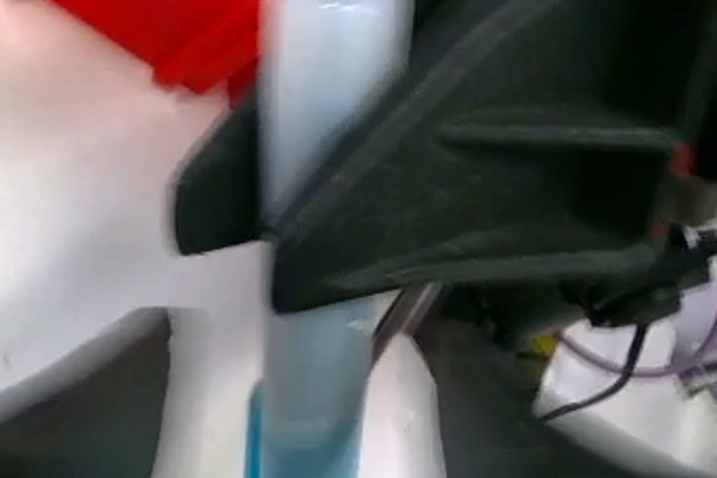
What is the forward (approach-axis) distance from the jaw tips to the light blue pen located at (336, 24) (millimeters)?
11
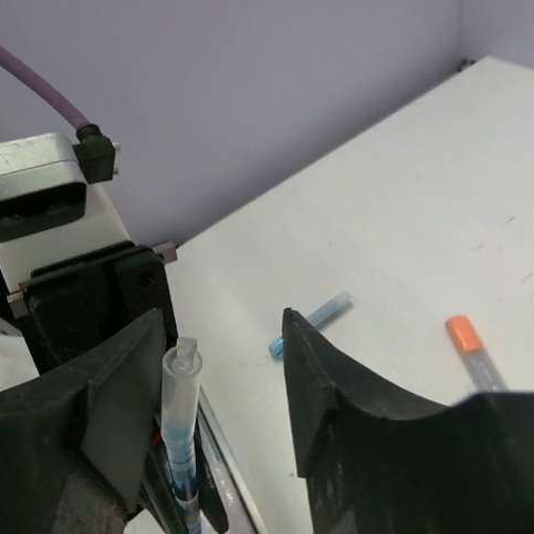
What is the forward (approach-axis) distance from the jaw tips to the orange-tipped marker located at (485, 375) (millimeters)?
107
